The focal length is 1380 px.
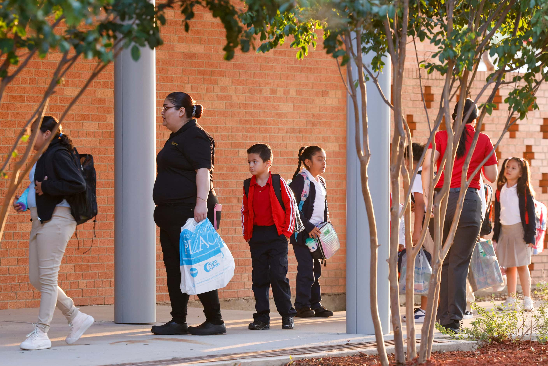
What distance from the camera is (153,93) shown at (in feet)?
41.4

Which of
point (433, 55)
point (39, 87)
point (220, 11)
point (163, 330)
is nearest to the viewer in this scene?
point (220, 11)

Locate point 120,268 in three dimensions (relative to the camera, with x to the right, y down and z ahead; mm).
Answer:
(-1378, 766, 12406)

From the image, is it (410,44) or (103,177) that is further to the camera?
(410,44)

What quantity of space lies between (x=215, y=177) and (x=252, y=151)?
4558mm

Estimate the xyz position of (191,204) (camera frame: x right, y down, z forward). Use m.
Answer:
(-0.66, 0.17, 10.98)

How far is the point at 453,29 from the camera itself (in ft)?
26.3

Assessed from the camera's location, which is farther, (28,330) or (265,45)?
(28,330)

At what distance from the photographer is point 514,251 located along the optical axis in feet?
54.7

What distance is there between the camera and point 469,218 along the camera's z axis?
11648mm

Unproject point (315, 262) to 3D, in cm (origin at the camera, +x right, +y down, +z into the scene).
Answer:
(45, 86, 1510)

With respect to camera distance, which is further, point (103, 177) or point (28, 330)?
point (103, 177)

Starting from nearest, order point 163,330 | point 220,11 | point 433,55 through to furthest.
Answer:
1. point 220,11
2. point 433,55
3. point 163,330

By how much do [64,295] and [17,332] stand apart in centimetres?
147

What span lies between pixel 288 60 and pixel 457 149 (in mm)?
6088

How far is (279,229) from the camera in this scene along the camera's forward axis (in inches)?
468

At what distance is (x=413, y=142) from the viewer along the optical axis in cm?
1744

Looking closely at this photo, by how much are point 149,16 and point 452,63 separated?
260 cm

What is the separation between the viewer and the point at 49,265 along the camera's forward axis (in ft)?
32.2

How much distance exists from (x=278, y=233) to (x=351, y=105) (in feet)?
4.98

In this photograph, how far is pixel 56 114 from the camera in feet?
49.3

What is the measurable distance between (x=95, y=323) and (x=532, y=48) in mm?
5751

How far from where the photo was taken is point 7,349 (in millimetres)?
9687
